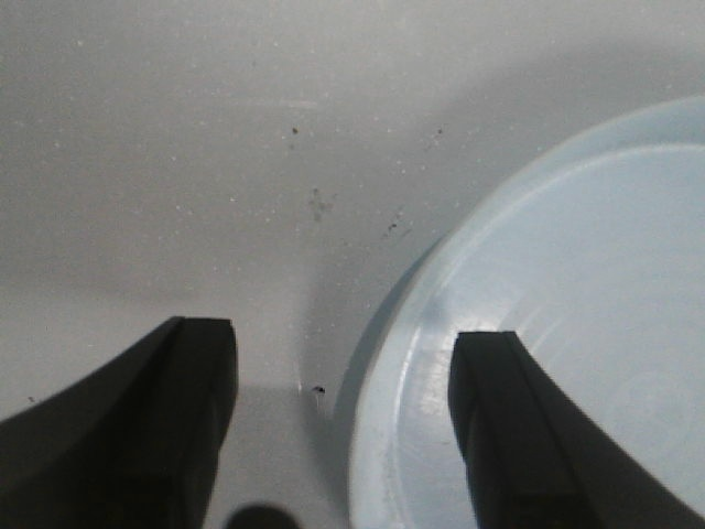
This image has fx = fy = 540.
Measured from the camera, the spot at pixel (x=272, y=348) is 14.5 centimetres away.
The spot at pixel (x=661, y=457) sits 16.6 centimetres from the camera.
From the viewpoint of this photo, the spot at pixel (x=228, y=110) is 13.3 centimetres away.
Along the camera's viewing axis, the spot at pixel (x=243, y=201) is 13.8 centimetres out.
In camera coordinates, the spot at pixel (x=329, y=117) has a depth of 13.6 centimetres.
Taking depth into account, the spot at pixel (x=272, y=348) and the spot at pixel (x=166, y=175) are 5.3 centimetres apart.
